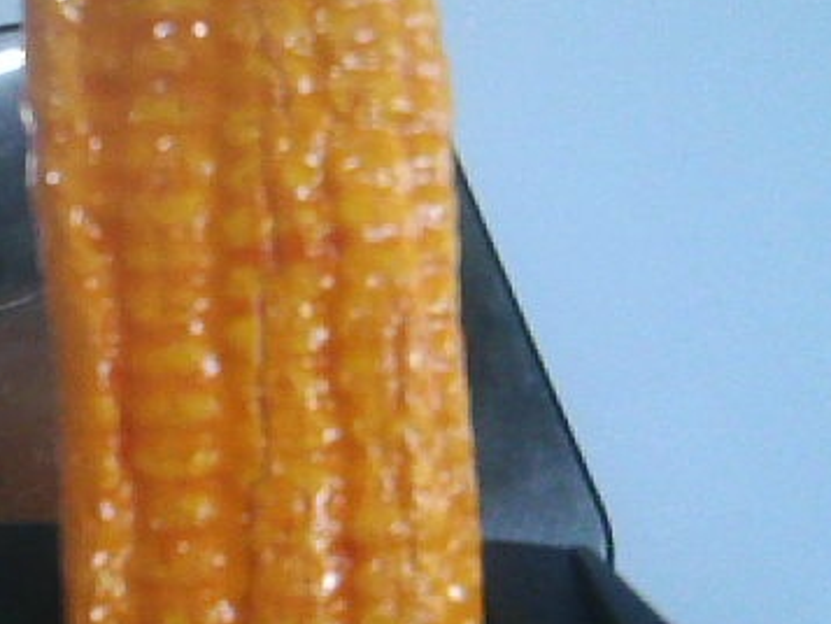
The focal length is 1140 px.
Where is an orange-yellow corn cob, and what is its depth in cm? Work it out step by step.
Position in the image: (245, 182)
Edge pixels: (63, 414), (465, 385)
Size in the image = √((465 - 63)² + (414 - 385)²) = 403 px
True size ≈ 3.4 cm
Depth = focal length · true size / size in the image = 1140 · 3.4 / 403 = 9.6 cm
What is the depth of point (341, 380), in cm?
9.3
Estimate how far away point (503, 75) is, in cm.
29.1
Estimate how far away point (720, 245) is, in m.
0.30
